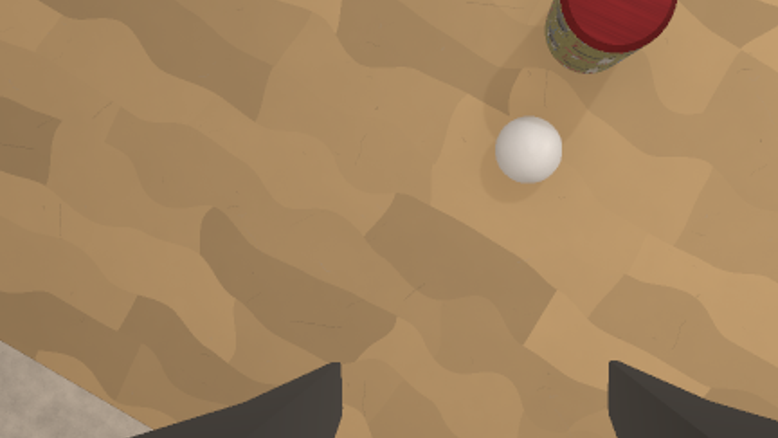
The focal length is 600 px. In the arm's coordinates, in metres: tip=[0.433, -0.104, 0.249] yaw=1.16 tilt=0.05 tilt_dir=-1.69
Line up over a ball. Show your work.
Ball: at (528, 150)
Spot straight below the gripper: (491, 217)
Gap right in the image ≈ 0.027 m
Gap up in the image ≈ 0.053 m
Image right, in the arm's axes = (cos(yaw), sin(yaw)) = (cos(1.16), sin(1.16)) = (0.399, 0.917)
Image up, in the arm's axes = (-sin(yaw), cos(yaw)) = (-0.917, 0.399)
Move = gap right * image right + gap up * image up = 0.027 * (0.399, 0.917) + 0.053 * (-0.917, 0.399) = (-0.038, 0.046) m
New position = tip + move = (0.433, -0.104) + (-0.038, 0.046) = (0.395, -0.058) m
Length of the move = sqrt((-0.038)^2 + 0.046^2) = 0.060 m
Lined up before moving (within 0.02 m)? 0.060 >= 0.02, so no
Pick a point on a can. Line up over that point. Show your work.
Can: at (611, 2)
Spot straight below the gripper: (491, 217)
Gap right in the image ≈ 0.070 m
Gap up in the image ≈ 0.137 m
Image right, in the arm's axes = (cos(yaw), sin(yaw)) = (cos(1.16), sin(1.16)) = (0.399, 0.917)
Image up, in the arm's axes = (-sin(yaw), cos(yaw)) = (-0.917, 0.399)
Move = gap right * image right + gap up * image up = 0.070 * (0.399, 0.917) + 0.137 * (-0.917, 0.399) = (-0.098, 0.119) m
New position = tip + move = (0.433, -0.104) + (-0.098, 0.119) = (0.335, 0.015) m
Length of the move = sqrt((-0.098)^2 + 0.119^2) = 0.154 m
Lined up before moving (within 0.02 m)? 0.154 >= 0.02, so no
